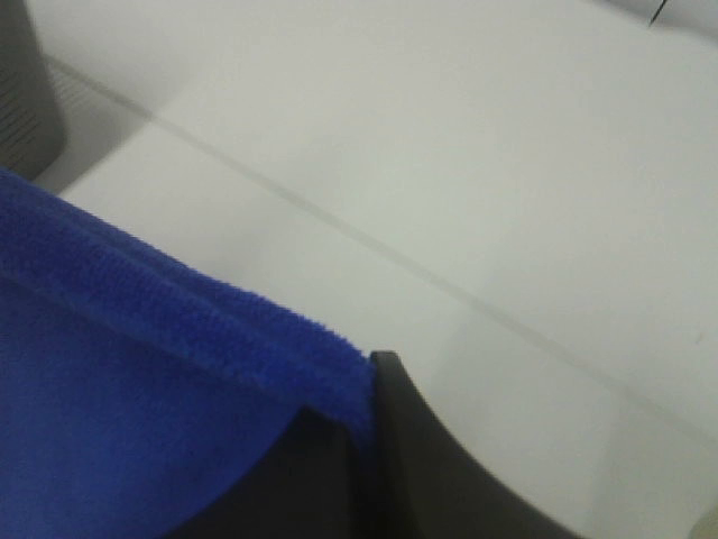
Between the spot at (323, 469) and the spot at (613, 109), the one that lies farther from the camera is the spot at (613, 109).
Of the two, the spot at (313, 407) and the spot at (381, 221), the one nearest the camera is the spot at (313, 407).
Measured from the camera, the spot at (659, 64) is 0.763 m away.
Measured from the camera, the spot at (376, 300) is 0.532 m away.
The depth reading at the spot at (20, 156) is 0.535 m.
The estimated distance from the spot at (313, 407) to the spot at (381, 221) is 0.492 m.
